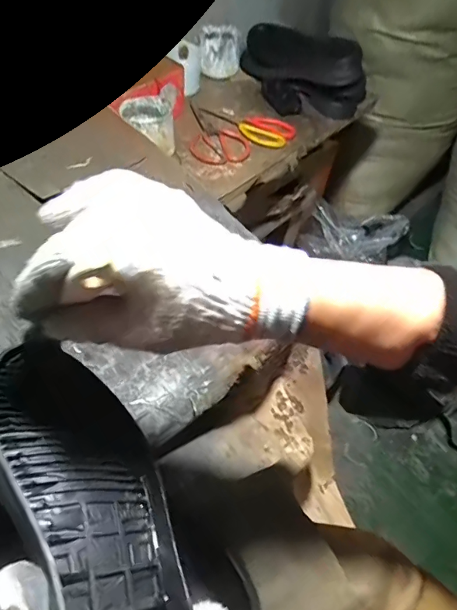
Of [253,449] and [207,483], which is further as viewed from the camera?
[253,449]

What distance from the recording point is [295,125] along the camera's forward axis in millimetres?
918

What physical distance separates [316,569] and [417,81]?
1.273m

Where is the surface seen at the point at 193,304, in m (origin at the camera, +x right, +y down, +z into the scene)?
(-0.019, 0.000, 0.245)

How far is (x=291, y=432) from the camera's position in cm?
57.9

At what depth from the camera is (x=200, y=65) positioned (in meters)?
0.994

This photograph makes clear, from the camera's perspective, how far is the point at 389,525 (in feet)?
2.934

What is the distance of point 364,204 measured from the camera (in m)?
1.459

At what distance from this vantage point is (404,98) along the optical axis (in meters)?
1.299

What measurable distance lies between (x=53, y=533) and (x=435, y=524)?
0.889 meters

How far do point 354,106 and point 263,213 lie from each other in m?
0.308

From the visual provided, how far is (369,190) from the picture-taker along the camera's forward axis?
1.456 meters

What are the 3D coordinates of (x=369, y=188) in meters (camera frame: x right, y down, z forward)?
(0.457, -0.379, 1.452)

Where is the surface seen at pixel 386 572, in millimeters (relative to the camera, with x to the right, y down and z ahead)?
(142, 240, 402)

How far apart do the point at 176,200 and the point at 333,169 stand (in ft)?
3.848

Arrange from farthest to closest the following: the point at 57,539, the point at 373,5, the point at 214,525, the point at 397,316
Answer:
the point at 373,5, the point at 214,525, the point at 397,316, the point at 57,539

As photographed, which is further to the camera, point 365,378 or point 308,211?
point 308,211

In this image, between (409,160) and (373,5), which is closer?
(373,5)

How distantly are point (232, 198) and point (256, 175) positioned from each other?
68mm

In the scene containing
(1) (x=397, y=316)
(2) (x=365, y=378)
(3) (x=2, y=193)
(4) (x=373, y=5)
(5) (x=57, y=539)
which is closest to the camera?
(5) (x=57, y=539)

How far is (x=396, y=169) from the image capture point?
56.92 inches

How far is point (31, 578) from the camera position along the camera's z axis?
19.7 cm

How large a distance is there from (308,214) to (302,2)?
545 mm
